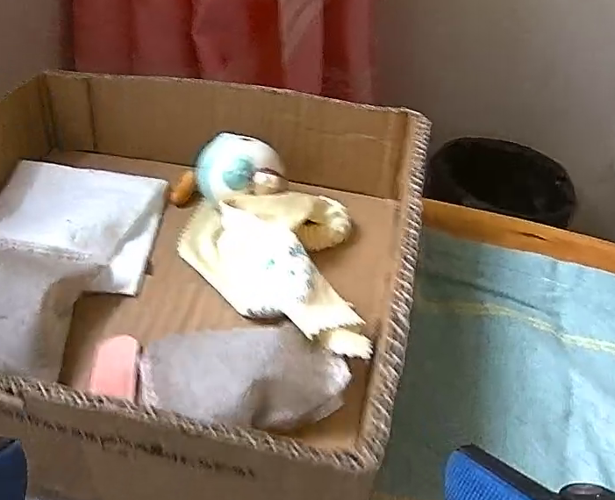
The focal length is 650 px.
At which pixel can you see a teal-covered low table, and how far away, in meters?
(507, 344), 0.340 meters

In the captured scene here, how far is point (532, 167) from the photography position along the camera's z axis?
3.703ft

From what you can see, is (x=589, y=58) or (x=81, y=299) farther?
(x=589, y=58)

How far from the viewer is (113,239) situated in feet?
1.12

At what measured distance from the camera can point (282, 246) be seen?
0.29m

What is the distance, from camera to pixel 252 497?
0.683ft

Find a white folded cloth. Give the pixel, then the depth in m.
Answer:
[77, 220], 0.345 m

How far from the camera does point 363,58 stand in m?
0.90

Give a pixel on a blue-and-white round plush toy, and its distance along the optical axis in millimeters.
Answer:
(232,166), 350 millimeters

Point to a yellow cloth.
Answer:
[270, 255]

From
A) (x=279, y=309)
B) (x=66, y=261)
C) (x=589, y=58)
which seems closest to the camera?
(x=279, y=309)

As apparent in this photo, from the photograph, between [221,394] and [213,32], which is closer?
[221,394]

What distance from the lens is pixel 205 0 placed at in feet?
2.28

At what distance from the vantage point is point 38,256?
0.990 ft

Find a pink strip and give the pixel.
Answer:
(114, 366)

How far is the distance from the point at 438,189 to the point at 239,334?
2.782 feet

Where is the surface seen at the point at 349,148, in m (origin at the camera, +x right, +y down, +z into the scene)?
(0.026, -0.063, 0.401)

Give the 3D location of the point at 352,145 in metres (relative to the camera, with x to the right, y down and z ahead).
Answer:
(0.028, -0.065, 0.400)

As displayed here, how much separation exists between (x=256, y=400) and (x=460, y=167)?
95.3 cm

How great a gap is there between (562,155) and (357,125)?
2.971 ft

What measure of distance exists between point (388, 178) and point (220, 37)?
402 mm

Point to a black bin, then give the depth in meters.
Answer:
[503, 181], 1.147 meters

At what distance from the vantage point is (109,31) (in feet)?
2.37
